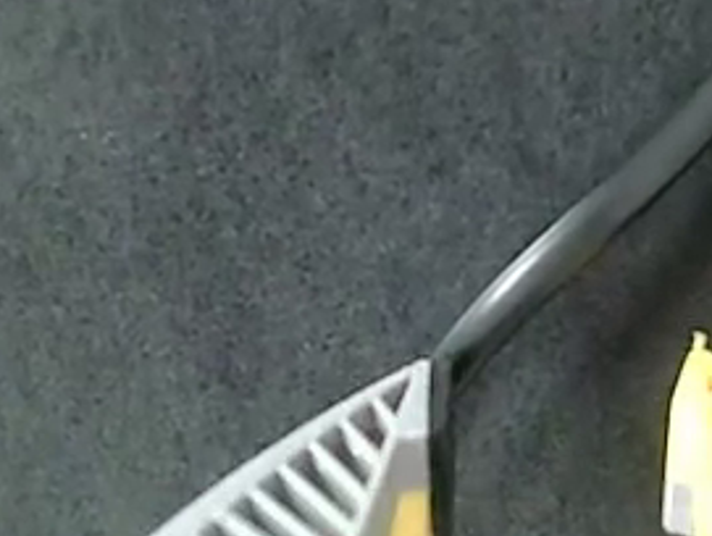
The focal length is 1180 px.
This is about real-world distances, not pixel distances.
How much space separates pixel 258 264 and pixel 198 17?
0.092 ft

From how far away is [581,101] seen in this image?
0.387 feet

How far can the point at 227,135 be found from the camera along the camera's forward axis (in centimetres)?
13.5

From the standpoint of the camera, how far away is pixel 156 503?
144mm

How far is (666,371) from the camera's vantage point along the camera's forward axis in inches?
4.62

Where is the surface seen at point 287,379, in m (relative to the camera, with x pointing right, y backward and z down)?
(-0.007, -0.135, 0.012)

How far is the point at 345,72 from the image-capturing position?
12.8cm

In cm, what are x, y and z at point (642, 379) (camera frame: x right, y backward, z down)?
(2.9, -11.9, 1.1)

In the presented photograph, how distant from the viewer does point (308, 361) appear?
0.134 m

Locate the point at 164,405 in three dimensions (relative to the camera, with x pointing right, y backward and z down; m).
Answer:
(-0.022, -0.142, 0.016)

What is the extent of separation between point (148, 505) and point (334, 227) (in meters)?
0.041

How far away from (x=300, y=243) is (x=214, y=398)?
0.021 m

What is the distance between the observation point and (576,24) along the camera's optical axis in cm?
11.7

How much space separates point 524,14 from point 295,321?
4.2cm

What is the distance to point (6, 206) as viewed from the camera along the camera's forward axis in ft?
0.485

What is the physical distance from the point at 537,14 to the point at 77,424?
2.87 inches

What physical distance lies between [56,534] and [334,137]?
6.0 cm

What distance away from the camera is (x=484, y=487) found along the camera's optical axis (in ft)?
0.416
